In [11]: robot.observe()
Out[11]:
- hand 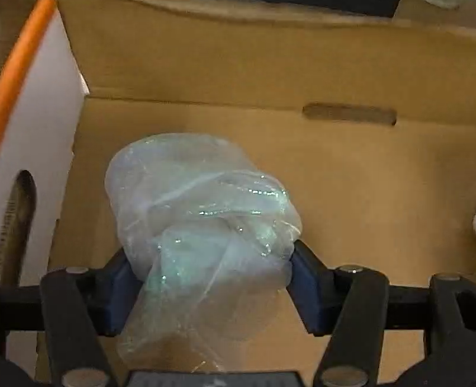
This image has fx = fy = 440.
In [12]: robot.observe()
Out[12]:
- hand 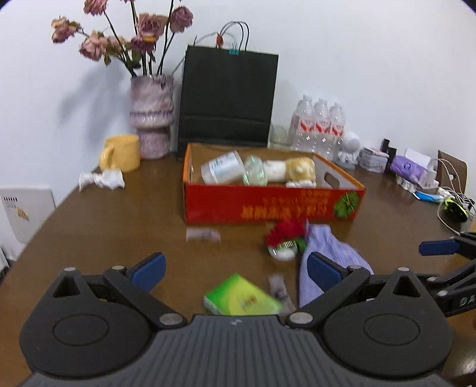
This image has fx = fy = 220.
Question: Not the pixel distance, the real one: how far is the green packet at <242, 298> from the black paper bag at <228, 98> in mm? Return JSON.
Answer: {"answer_mm": 509}

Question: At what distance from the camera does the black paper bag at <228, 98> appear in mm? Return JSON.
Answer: {"answer_mm": 556}

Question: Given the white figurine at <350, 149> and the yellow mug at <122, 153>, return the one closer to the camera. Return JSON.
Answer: {"answer": "yellow mug"}

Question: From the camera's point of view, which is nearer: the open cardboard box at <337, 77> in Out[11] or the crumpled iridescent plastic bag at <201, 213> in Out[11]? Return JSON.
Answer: {"answer": "crumpled iridescent plastic bag"}

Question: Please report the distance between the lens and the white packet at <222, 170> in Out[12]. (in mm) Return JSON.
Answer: {"answer_mm": 430}

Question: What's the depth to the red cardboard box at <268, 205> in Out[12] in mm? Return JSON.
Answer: {"answer_mm": 348}

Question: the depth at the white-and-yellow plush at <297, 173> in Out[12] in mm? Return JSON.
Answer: {"answer_mm": 457}

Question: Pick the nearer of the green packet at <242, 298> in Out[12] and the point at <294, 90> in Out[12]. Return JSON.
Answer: {"answer": "green packet at <242, 298> in Out[12]"}

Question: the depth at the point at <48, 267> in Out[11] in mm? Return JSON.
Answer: {"answer_mm": 185}

